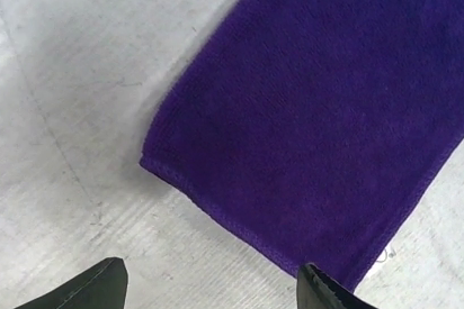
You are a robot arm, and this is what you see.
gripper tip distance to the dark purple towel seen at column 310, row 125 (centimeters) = 10
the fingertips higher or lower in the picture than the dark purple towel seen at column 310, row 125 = lower
